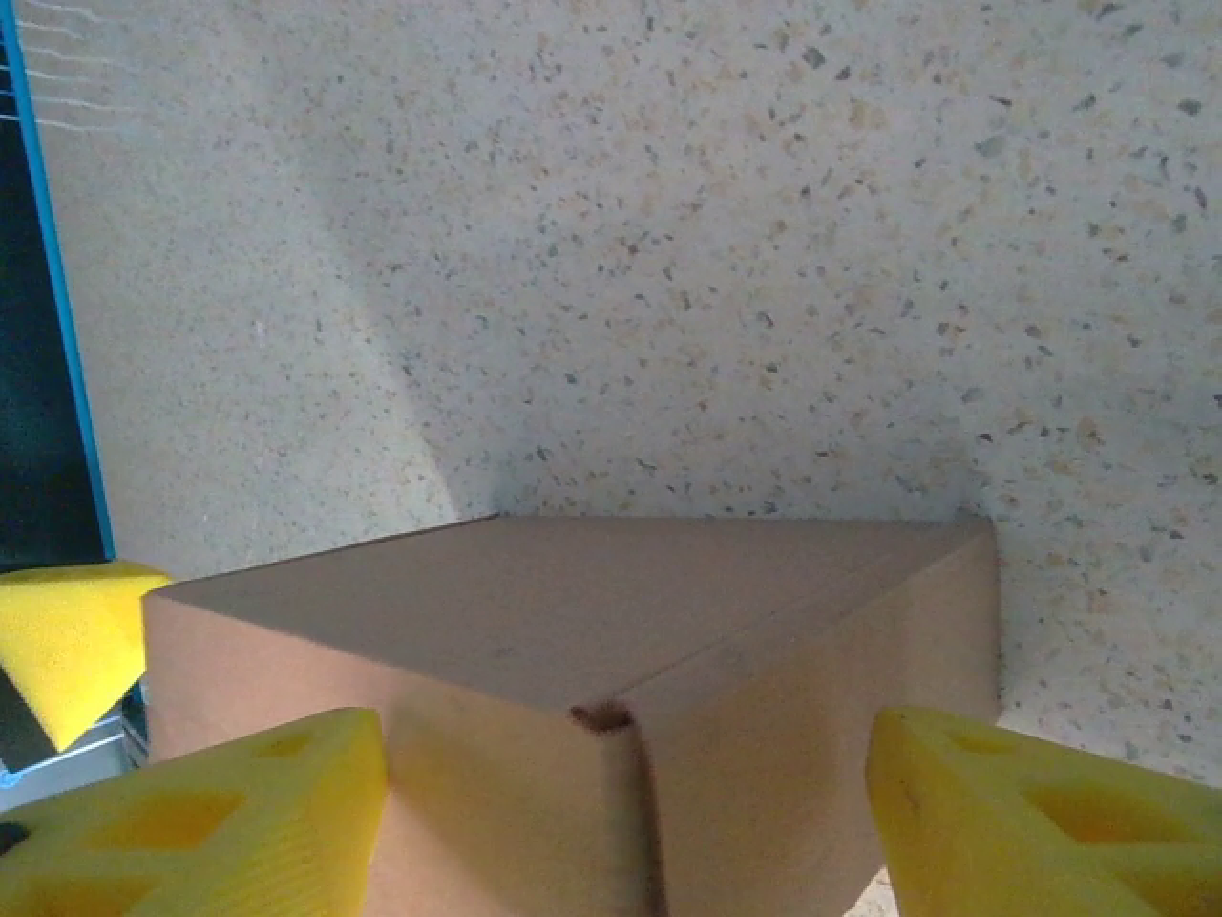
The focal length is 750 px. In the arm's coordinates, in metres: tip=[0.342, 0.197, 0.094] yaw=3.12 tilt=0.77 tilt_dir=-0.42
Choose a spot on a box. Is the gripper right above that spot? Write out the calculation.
Box: pixel (625, 705)
Spot straight below the gripper: (624, 743)
Error right in the picture ≈ 0.012 m
Error up in the picture ≈ 0.014 m
Picture right, in the arm's axes = (cos(yaw), sin(yaw)) = (cos(3.12), sin(3.12)) = (-1.000, 0.022)
Picture up, in the arm's axes = (-sin(yaw), cos(yaw)) = (-0.022, -1.000)
Move = error right × picture right + error up × picture up = 0.012 × (-1.000, 0.022) + 0.014 × (-0.022, -1.000) = (-0.012, -0.014) m
New position = tip + move = (0.342, 0.197) + (-0.012, -0.014) = (0.330, 0.183) m
Length of the move = √((-0.012)² + (-0.014)²) = 0.018 m
Lined up (within 0.02 m)? 0.018 < 0.02, so yes
